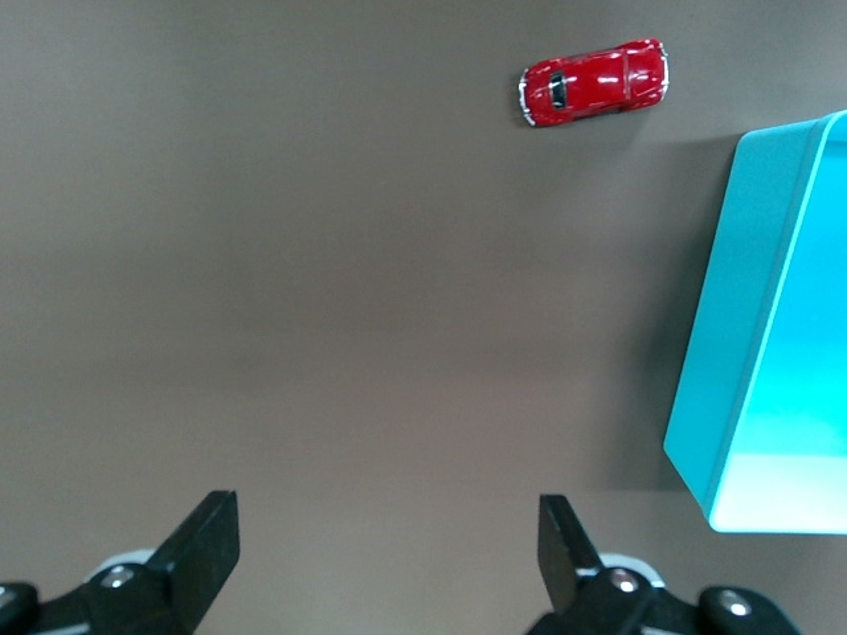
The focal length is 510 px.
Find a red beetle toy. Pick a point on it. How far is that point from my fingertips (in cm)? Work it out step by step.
Where the fingertips would meet: at (393, 505), depth ≈ 16.4 cm
Red beetle toy: at (593, 81), depth ≈ 36.5 cm
Forward = object depth − fingertip depth = 36.5 − 16.4 = 20.1 cm
Right of the fingertips ≈ 13.1 cm
Down from the fingertips ≈ -23.1 cm
Distance = √(forward² + right² + down²) = √(20.1² + 13.1² + (-23.1)²) = 33.3 cm
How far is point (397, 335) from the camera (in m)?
0.453
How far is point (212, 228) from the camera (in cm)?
41.5
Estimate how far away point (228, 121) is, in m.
0.390
